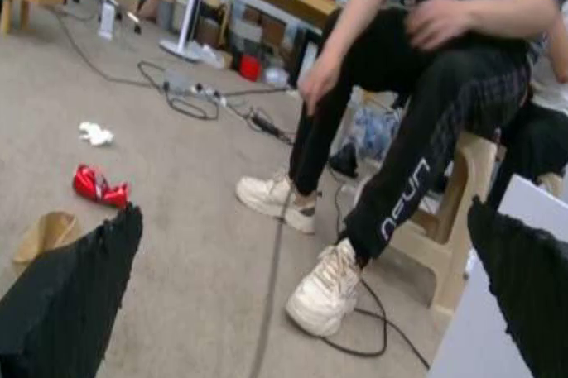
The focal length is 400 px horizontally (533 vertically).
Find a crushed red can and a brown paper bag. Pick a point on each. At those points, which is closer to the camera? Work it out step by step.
Crushed red can: at (91, 184), depth ≈ 96.0 cm
Brown paper bag: at (55, 230), depth ≈ 73.2 cm
Compare the depths: 73.2 < 96.0
Closer to the camera: brown paper bag
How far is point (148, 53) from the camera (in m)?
2.767
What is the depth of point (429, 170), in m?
0.966
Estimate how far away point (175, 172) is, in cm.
133.0
